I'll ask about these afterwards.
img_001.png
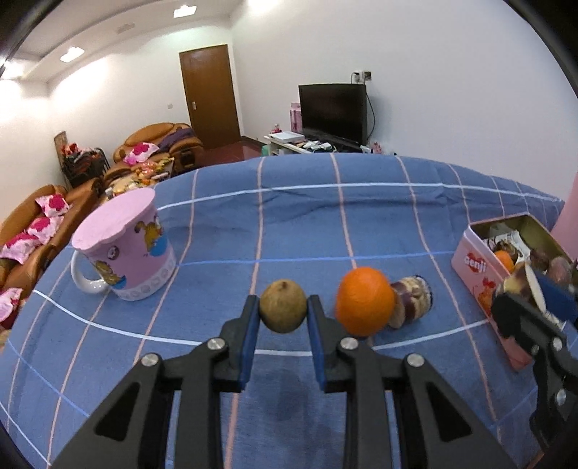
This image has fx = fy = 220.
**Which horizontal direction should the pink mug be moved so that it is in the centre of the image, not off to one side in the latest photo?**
right

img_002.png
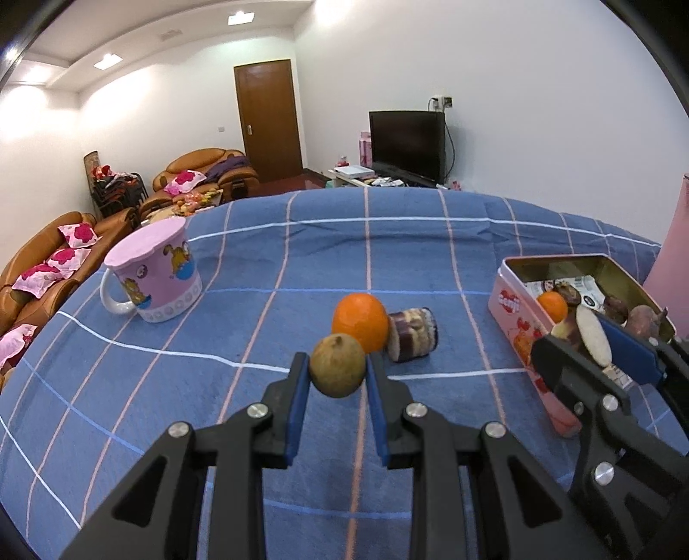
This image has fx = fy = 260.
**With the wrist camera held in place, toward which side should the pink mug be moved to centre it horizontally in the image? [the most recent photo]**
right

